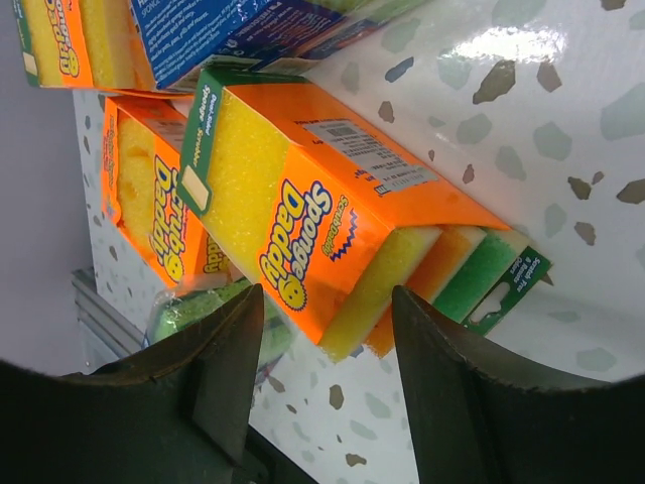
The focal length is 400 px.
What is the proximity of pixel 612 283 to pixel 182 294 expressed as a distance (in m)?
0.23

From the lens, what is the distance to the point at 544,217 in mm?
163

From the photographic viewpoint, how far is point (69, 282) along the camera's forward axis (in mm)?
529

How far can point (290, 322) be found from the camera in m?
0.28

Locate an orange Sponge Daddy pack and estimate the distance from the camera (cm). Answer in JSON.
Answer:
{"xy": [333, 192], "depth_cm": 14.2}

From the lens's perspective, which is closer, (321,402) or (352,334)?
(352,334)

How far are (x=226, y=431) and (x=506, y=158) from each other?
147 mm

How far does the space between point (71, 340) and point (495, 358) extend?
0.63 metres

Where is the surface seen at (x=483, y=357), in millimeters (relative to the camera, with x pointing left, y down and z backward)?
(-31, 22, -81)

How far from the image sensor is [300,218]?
155 mm

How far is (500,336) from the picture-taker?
18.7 cm

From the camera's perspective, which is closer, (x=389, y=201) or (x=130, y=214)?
(x=389, y=201)

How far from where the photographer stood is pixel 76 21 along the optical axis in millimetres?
231

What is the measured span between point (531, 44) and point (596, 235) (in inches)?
3.06

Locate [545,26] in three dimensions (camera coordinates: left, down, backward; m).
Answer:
(-0.081, -0.083, -0.147)

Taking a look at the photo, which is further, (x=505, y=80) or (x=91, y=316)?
(x=91, y=316)

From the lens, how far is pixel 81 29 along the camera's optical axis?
230 millimetres

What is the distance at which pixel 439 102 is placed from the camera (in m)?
0.18
